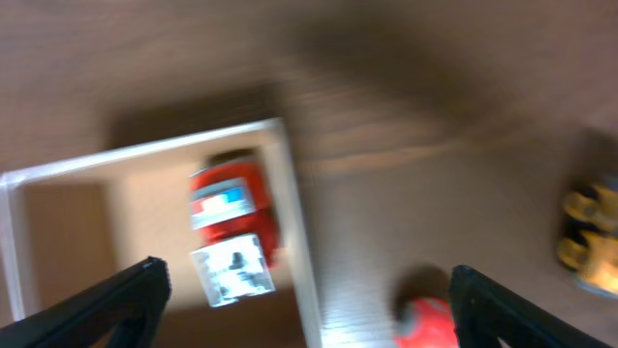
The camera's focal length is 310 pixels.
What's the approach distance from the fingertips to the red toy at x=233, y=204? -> 13.0 centimetres
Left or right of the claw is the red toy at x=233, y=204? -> left
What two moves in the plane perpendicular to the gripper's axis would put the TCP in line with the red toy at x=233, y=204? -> left by 5.5 centimetres, down by 4.7 centimetres
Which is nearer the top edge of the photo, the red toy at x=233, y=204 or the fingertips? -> the red toy at x=233, y=204
